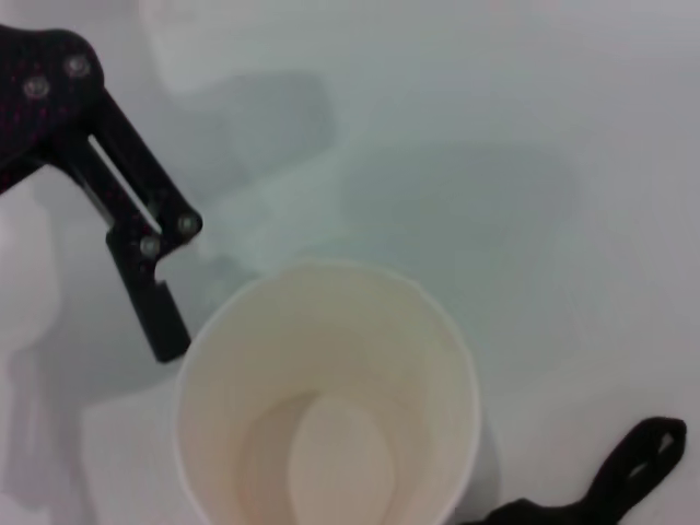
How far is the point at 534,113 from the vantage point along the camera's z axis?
1.068 feet

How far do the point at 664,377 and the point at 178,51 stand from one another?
0.265m

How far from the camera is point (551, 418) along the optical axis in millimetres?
252

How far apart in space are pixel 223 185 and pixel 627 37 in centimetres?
22.8

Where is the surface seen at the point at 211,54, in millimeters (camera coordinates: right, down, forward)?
(-72, -104, 329)

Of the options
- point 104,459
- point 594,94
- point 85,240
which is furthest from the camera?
point 594,94

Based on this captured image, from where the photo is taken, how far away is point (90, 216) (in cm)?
28.0

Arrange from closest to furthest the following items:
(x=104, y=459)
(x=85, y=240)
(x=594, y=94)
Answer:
1. (x=104, y=459)
2. (x=85, y=240)
3. (x=594, y=94)

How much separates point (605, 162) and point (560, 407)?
12.5 centimetres

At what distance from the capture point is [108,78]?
0.317 m

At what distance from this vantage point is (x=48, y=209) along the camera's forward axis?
0.280 metres

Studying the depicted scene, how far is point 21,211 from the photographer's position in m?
0.279

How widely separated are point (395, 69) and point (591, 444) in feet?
0.647

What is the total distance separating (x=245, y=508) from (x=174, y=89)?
196 millimetres

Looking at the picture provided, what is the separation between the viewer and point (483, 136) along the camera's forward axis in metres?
0.316

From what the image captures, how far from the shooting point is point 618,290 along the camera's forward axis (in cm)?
28.1

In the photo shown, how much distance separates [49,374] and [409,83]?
208 mm

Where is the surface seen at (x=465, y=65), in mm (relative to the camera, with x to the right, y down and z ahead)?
(55, -101, 338)

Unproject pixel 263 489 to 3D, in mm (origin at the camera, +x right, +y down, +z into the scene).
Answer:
(-33, 78, 231)

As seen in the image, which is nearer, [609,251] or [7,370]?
[7,370]

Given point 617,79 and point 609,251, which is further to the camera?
point 617,79

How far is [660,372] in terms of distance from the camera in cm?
26.5
